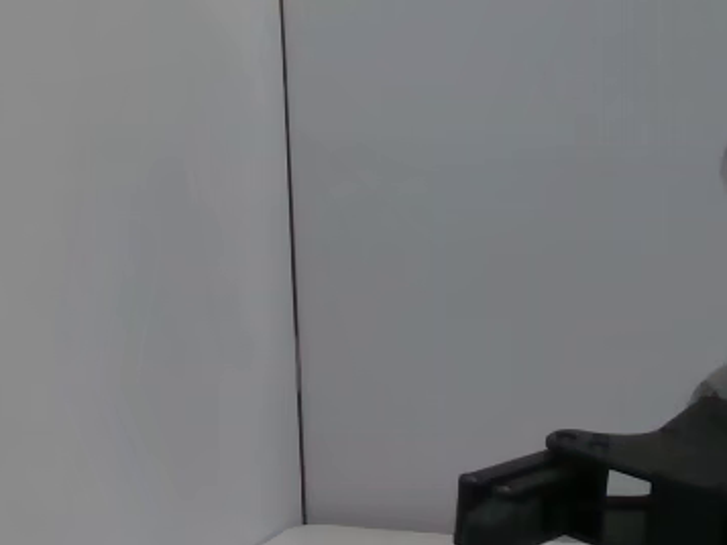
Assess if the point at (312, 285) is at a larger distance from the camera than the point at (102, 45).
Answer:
Yep.
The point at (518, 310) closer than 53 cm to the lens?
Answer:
Nope.
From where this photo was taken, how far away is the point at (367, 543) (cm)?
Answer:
90.3 cm.
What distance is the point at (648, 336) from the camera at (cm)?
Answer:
88.1 cm.
